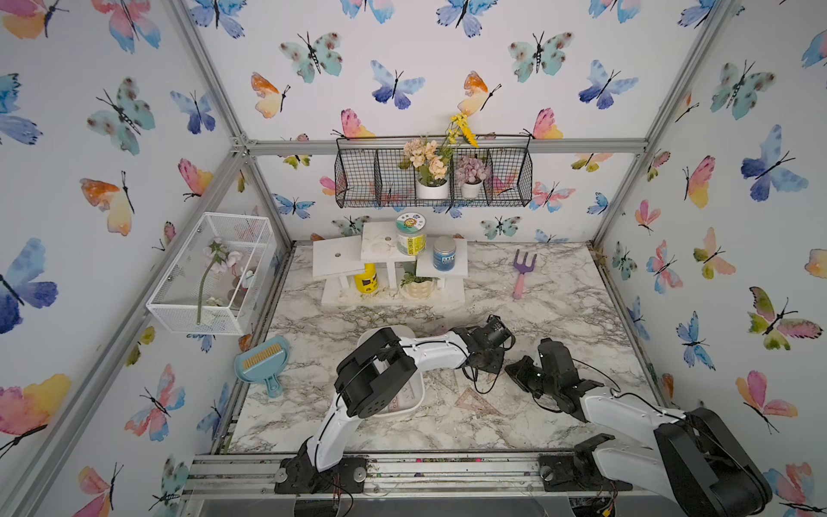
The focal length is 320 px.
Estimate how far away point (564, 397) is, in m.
0.671
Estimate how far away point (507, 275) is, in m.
1.148
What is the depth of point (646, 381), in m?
0.900
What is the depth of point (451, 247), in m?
0.894
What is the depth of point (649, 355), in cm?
99.8
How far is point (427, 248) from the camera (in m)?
0.898
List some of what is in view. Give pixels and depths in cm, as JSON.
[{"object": "white stepped display stand", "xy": [367, 267], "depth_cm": 97.9}, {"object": "blue can", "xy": [444, 247], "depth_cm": 89.8}, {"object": "purple garden fork", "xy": [523, 268], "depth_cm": 116.4}, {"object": "yellow bottle", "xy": [367, 282], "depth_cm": 101.6}, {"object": "clear triangle ruler", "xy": [448, 377], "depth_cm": 90.8}, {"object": "pink small triangle ruler", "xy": [487, 407], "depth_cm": 85.6}]
